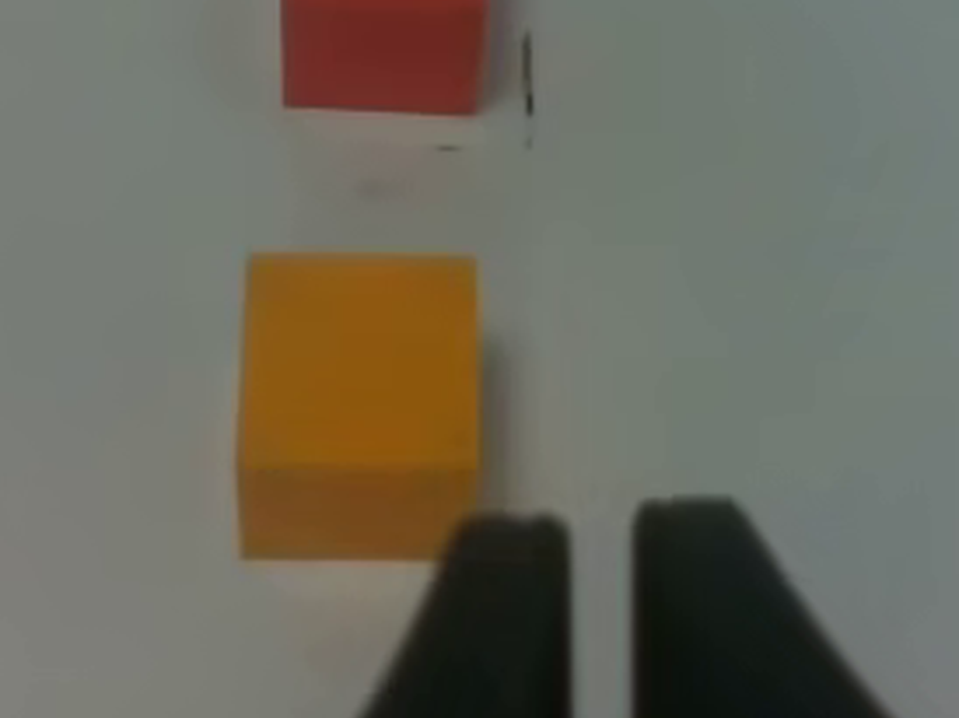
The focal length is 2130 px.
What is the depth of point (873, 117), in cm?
44.6
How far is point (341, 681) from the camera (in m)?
0.363
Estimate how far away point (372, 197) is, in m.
0.424
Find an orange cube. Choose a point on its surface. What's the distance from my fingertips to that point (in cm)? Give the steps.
Where the fingertips would meet: at (555, 611), depth: about 12.0 cm
Orange cube: at (358, 348), depth: about 36.0 cm
Ahead = object depth - fingertip depth = 36.0 - 12.0 = 24.0 cm
Right of the fingertips: about -2.8 cm
Down from the fingertips: about 1.6 cm
Total distance = sqrt(ahead^2 + right^2 + down^2) = sqrt(24.0^2 + (-2.8)^2 + 1.6^2) = 24.2 cm
